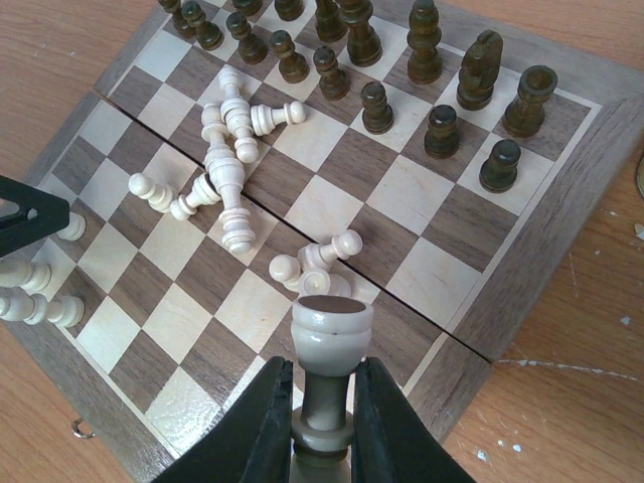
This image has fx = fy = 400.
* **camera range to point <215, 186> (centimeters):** 19.6
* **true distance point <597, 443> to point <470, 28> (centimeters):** 20.0
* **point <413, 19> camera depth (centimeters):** 16.6
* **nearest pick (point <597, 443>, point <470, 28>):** point <597, 443>
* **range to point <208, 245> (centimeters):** 20.6
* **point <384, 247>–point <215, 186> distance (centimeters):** 8.8
